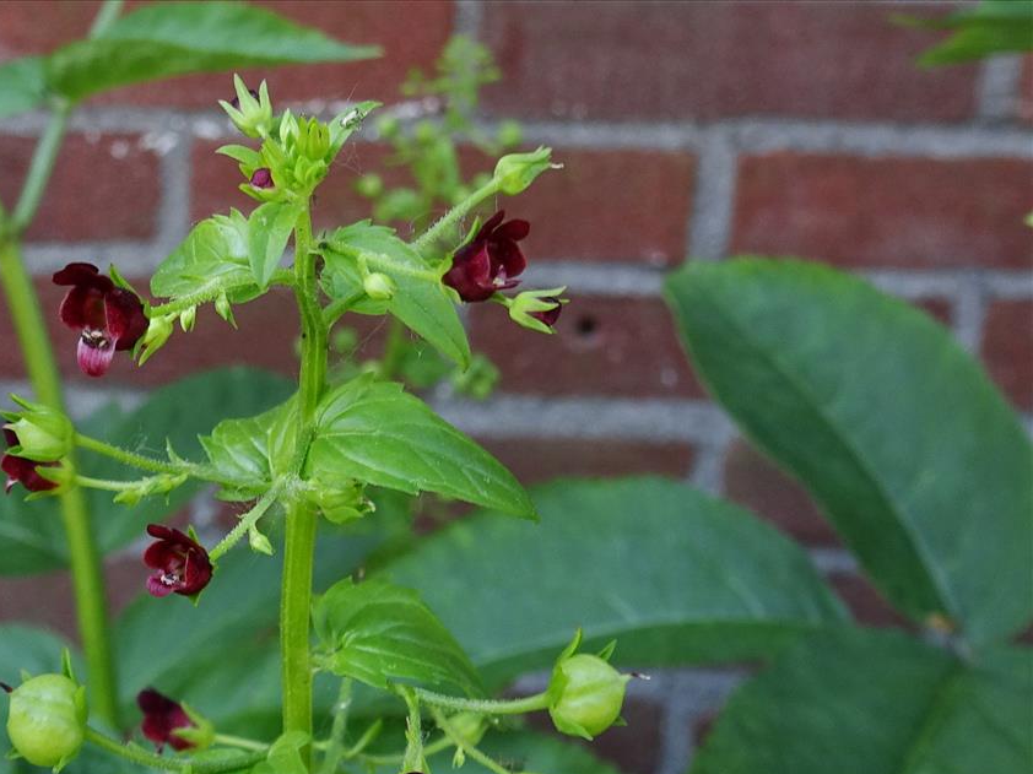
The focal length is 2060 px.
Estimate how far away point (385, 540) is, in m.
0.490
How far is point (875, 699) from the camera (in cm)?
40.9
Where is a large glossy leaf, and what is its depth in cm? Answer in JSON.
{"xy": [616, 580], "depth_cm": 44.6}
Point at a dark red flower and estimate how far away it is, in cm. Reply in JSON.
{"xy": [98, 315], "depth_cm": 28.1}
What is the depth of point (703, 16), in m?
0.540
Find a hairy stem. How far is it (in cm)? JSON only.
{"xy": [297, 637], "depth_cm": 28.8}
